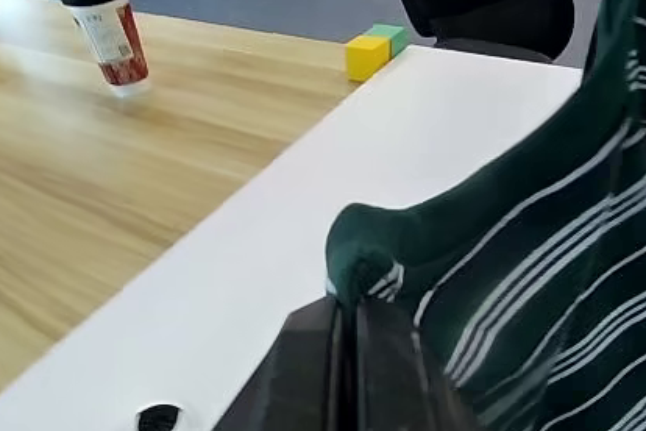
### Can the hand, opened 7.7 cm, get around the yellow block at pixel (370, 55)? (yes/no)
Yes

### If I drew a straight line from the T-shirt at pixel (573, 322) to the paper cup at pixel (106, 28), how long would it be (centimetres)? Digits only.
65.8

